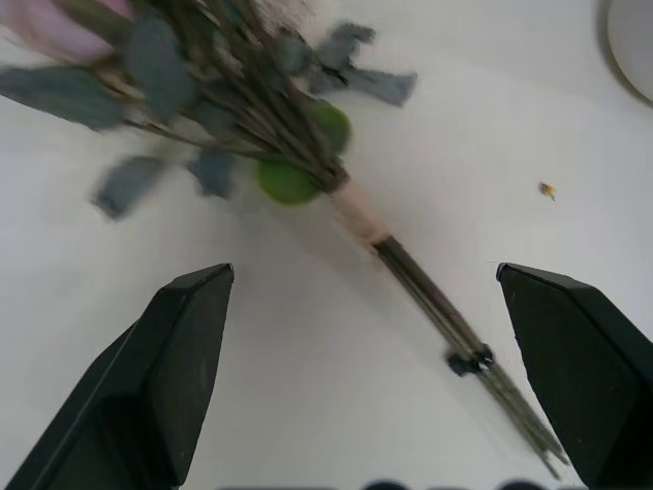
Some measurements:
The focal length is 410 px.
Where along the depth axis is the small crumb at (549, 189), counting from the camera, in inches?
Somewhere near 8 in.

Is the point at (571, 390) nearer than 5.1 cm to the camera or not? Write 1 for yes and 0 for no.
0

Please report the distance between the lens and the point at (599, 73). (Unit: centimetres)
21 cm or so.

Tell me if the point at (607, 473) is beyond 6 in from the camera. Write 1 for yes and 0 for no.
0

